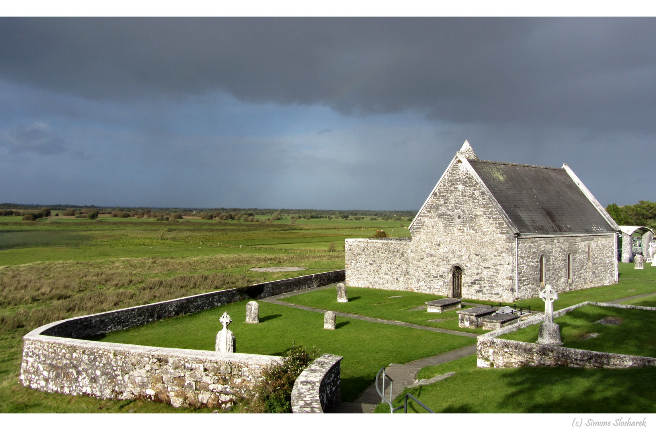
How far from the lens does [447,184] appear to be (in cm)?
2716

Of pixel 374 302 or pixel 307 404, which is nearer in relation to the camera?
pixel 307 404

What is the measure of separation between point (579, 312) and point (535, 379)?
9.02 metres

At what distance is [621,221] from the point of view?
5716 centimetres

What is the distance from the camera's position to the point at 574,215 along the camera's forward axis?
93.4 feet

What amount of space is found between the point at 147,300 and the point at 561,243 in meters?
26.2

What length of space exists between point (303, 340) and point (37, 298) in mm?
22450

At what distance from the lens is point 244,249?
70250mm

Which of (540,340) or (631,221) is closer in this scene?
(540,340)

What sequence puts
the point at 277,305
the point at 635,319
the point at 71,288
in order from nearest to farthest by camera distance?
the point at 635,319, the point at 277,305, the point at 71,288

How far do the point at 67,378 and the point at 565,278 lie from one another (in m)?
25.8

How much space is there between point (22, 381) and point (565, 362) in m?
15.3

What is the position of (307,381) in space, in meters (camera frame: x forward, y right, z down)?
(9.03, -0.42, 3.45)

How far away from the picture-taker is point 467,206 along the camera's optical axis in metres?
26.0

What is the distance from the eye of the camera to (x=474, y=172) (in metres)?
25.8

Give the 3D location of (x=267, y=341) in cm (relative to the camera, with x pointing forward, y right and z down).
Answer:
(1738, -242, 506)

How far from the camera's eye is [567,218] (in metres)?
27.8

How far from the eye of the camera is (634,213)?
66062 millimetres

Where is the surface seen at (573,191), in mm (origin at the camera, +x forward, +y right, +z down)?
(30938, 17433, -1654)

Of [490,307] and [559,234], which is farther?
[559,234]

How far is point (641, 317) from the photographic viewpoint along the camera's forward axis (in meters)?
16.4

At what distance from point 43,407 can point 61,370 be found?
1084 mm

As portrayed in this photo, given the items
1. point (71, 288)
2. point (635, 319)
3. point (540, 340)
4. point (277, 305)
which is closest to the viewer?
point (540, 340)
